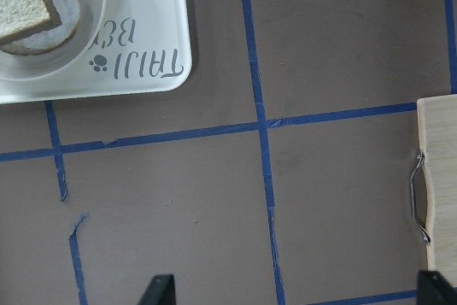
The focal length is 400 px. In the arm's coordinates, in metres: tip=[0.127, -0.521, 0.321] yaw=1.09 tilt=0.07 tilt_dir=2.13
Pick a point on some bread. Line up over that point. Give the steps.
Bread: at (21, 9)
Where the gripper would land: (265, 173)
Offset right in the picture ≈ -0.243 m
Offset up in the picture ≈ 0.181 m
Picture right, in the arm's axes = (cos(yaw), sin(yaw)) = (cos(1.09), sin(1.09)) = (0.462, 0.887)
Picture up, in the arm's axes = (-sin(yaw), cos(yaw)) = (-0.887, 0.462)
Move = offset right × picture right + offset up × picture up = -0.243 × (0.462, 0.887) + 0.181 × (-0.887, 0.462) = (-0.273, -0.132) m
Target = tip + move = (0.127, -0.521) + (-0.273, -0.132) = (-0.146, -0.653) m
Distance to move = √((-0.273)² + (-0.132)²) = 0.303 m
Already lined up (within 0.02 m)? 0.303 ≥ 0.02, so no
